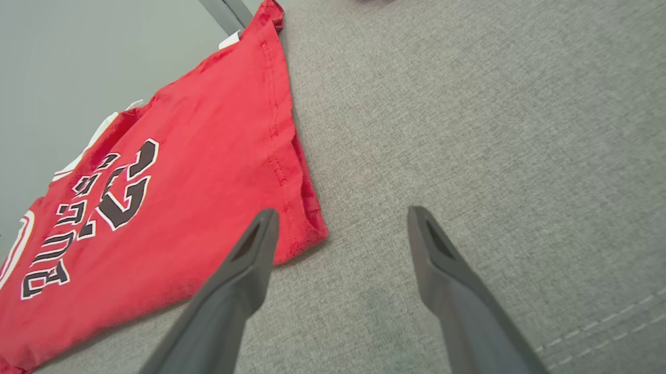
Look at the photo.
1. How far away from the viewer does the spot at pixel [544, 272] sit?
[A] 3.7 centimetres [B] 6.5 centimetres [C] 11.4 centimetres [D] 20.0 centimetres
C
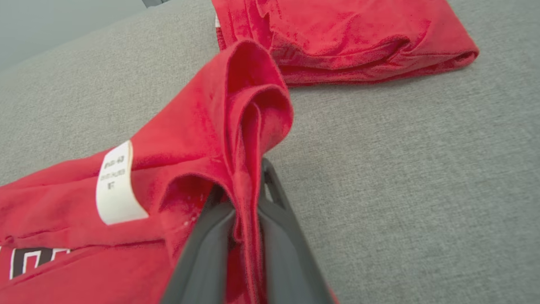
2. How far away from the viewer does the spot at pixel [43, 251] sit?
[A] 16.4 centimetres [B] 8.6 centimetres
A
